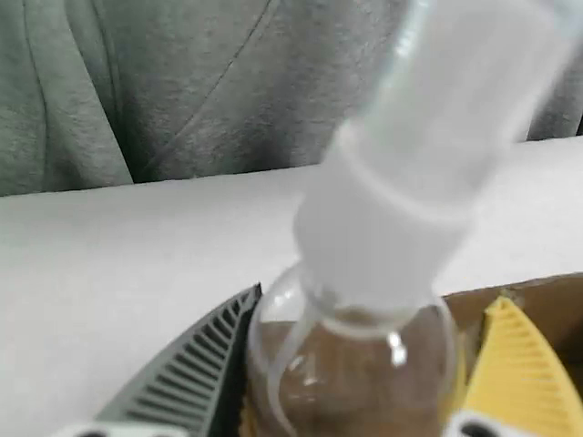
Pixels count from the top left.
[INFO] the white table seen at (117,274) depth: 25cm.
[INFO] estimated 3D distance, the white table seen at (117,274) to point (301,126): 19cm.
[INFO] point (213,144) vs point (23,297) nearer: Point (23,297).
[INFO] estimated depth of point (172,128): 34cm.
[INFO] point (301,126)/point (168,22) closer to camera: Point (168,22).
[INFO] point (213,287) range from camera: 25cm.
